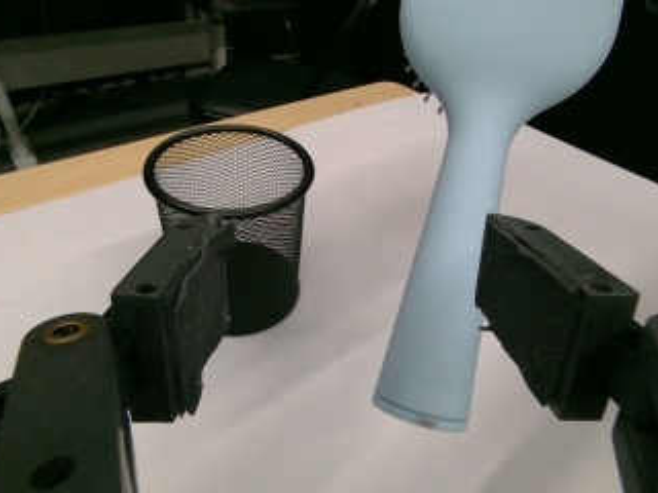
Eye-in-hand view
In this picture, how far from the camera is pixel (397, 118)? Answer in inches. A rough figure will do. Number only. 21
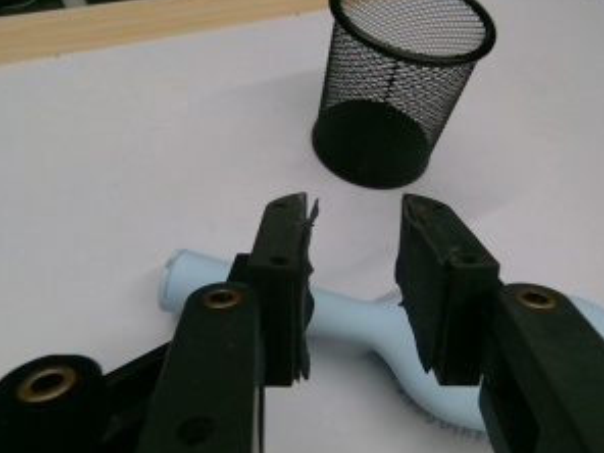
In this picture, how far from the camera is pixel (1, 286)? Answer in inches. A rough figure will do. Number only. 9
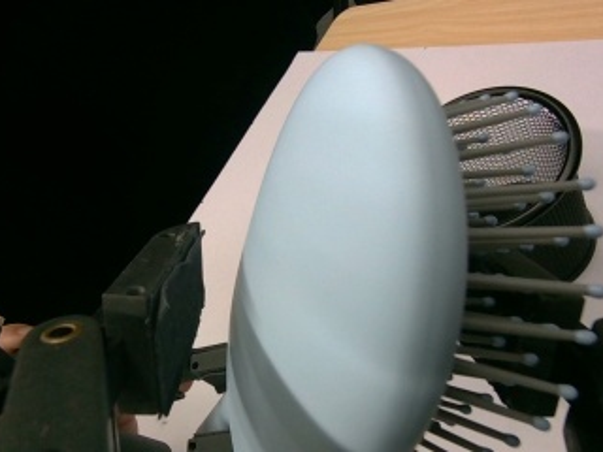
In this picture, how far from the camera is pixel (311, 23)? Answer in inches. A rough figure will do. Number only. 56
